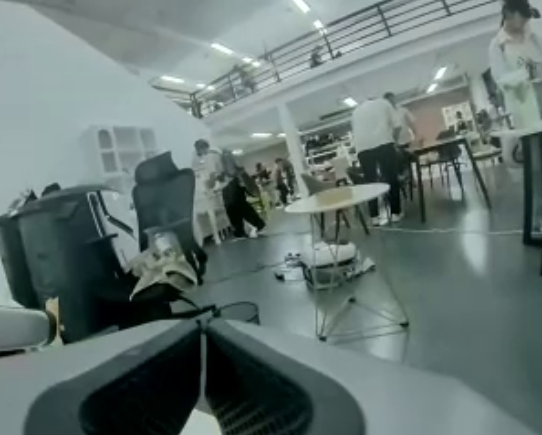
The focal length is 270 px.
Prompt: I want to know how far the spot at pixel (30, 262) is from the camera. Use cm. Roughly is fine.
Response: 136 cm.

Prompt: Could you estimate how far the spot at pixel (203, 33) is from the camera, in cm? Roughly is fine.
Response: The camera is 578 cm from the spot at pixel (203, 33).

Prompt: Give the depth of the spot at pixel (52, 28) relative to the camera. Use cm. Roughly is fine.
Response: Its depth is about 222 cm.

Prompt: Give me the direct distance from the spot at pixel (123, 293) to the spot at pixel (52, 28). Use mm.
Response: It comes to 3426 mm.

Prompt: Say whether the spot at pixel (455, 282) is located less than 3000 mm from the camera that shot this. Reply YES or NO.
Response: YES.

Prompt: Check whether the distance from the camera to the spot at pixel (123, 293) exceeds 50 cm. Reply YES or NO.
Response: YES.

